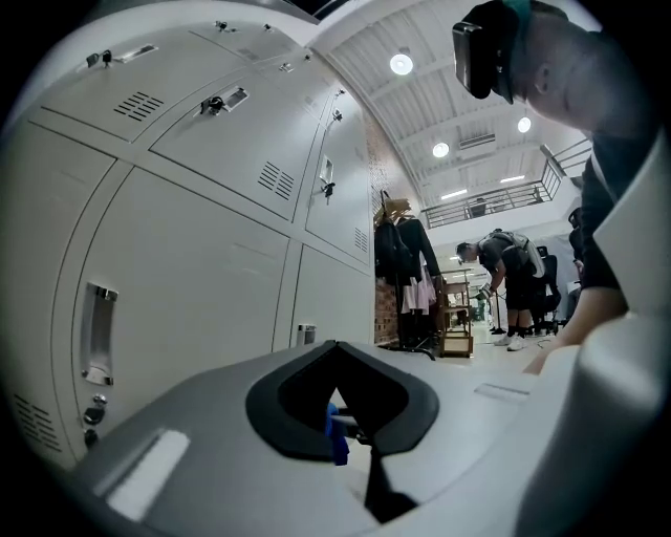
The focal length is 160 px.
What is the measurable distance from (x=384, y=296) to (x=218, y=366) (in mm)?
1495

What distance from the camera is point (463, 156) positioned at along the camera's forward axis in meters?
3.123

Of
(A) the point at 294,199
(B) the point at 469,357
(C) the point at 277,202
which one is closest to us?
(C) the point at 277,202

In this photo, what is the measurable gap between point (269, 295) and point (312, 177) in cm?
29.1

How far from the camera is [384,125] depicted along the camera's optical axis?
3.255 metres

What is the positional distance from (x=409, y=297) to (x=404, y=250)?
0.718 m

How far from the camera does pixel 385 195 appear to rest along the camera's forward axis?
61.08 inches

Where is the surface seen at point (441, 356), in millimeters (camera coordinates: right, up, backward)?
(1085, -909, -1321)

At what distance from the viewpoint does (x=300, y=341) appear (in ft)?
0.826

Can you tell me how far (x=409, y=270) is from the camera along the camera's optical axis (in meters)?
1.172

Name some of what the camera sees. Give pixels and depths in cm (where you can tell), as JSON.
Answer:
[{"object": "rack", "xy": [405, 261], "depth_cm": 110.1}, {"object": "person", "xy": [515, 277]}]

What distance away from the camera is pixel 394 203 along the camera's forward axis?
4.649 feet

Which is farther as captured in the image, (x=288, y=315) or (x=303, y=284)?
(x=303, y=284)

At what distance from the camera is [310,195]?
336 millimetres

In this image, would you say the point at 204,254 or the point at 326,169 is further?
the point at 326,169

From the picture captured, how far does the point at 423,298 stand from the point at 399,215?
35.97 inches

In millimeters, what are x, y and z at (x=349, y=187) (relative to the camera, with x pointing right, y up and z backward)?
(45, 264, -485)

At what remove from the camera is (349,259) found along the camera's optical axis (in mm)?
408
